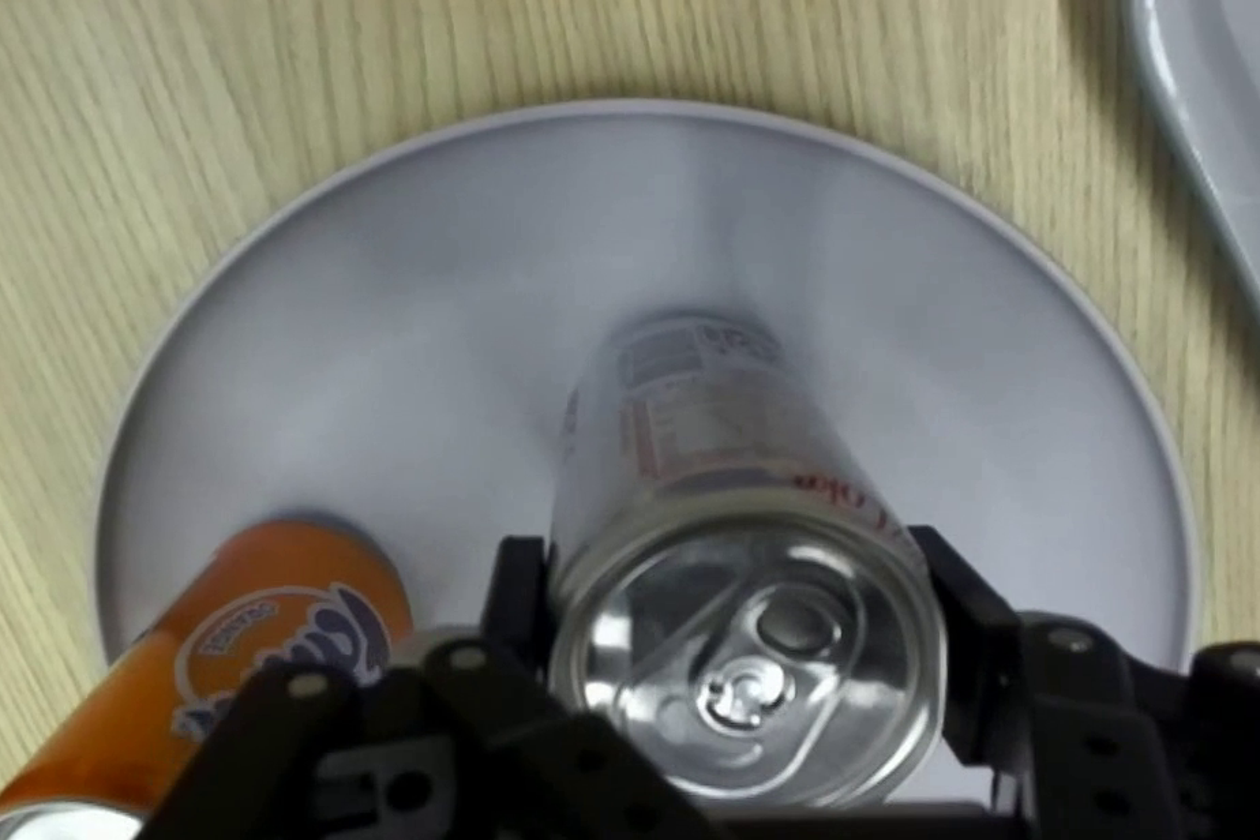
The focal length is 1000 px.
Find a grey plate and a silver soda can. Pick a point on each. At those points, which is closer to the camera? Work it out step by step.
Grey plate: pixel (356, 379), depth: about 23.4 cm
Silver soda can: pixel (750, 645), depth: about 13.8 cm
Depths: 13.8 < 23.4
Closer: silver soda can
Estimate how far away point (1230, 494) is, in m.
0.23
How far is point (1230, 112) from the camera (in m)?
0.18
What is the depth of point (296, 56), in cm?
21.1
